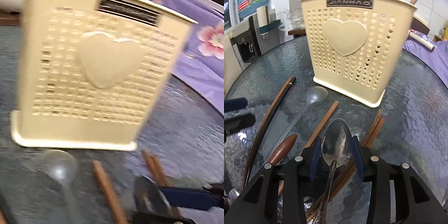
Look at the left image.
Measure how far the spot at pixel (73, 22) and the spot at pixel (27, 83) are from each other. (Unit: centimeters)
6.1 centimeters
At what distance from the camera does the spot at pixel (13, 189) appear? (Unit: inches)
7.0 inches
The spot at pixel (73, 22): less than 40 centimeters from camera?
yep
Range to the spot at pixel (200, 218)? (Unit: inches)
9.1 inches
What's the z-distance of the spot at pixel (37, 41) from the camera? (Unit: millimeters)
171 millimeters
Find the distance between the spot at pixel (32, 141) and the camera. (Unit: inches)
8.8 inches
